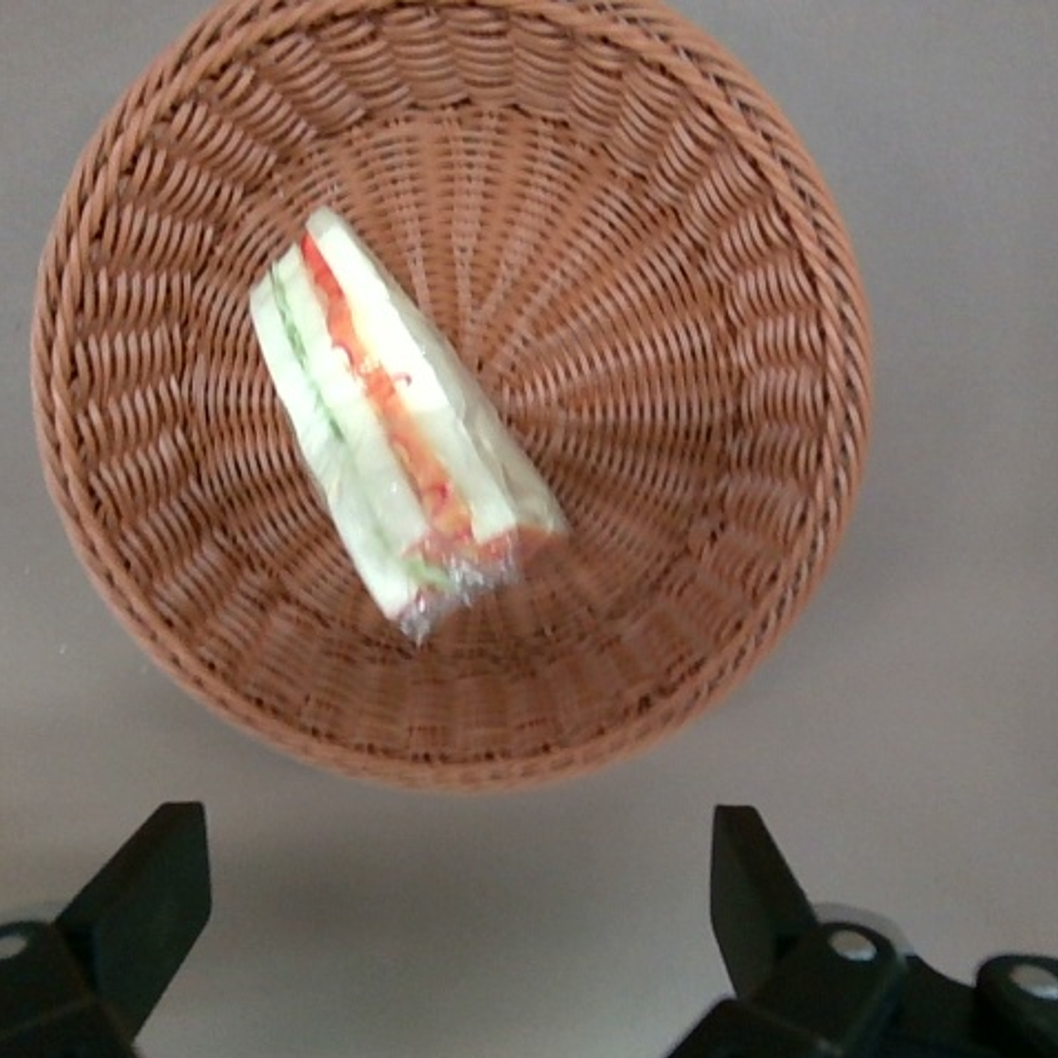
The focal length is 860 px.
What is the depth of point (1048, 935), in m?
0.431
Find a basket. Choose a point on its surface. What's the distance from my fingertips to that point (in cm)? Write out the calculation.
Where the fingertips would meet: pixel (466, 817), depth ≈ 16.3 cm
Basket: pixel (702, 333), depth ≈ 33.0 cm
Ahead = object depth − fingertip depth = 33.0 − 16.3 = 16.7 cm
Right of the fingertips ≈ 7.8 cm
Down from the fingertips ≈ -13.3 cm
Straight-line distance = √(ahead² + right² + down²) = √(16.7² + 7.8² + (-13.3)²) = 22.7 cm
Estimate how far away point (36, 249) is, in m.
0.333
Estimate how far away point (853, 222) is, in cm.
33.4
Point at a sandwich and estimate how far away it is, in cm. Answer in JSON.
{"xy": [399, 432], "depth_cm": 25.2}
